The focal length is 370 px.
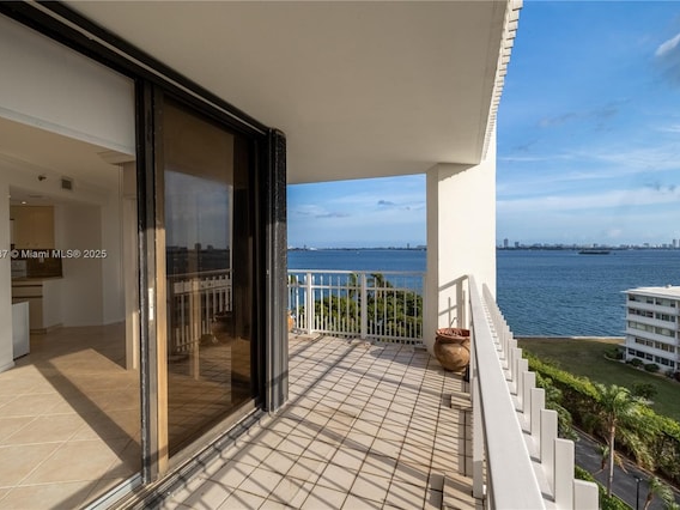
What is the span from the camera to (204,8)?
145 cm

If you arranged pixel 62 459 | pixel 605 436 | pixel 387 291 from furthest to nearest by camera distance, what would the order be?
pixel 605 436 → pixel 387 291 → pixel 62 459

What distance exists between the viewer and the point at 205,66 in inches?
78.3

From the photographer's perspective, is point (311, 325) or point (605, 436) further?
point (605, 436)

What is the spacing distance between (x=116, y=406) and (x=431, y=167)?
431cm

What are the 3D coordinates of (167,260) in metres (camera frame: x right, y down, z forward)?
(-1.02, 0.03, 2.16)

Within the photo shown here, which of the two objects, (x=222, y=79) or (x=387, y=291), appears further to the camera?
(x=387, y=291)

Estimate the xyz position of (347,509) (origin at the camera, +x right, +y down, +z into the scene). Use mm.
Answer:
(43, 1386, 2000)

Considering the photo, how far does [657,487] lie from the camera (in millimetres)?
7975

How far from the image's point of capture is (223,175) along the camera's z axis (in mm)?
2736

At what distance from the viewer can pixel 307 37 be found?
1669 mm

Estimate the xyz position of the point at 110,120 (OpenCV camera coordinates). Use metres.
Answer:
(-1.17, -0.69, 1.86)

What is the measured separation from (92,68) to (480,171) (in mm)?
4141

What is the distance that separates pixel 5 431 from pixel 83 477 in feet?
3.52

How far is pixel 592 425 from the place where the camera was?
11.8m

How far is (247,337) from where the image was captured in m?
3.07

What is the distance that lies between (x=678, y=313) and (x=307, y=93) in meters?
25.8

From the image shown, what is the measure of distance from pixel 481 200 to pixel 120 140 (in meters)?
4.02

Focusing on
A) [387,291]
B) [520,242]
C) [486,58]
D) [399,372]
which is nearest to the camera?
[486,58]

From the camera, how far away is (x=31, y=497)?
1.99 m

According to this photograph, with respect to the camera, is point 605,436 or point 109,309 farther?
point 605,436

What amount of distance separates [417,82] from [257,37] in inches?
38.4

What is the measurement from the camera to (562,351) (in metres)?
23.5
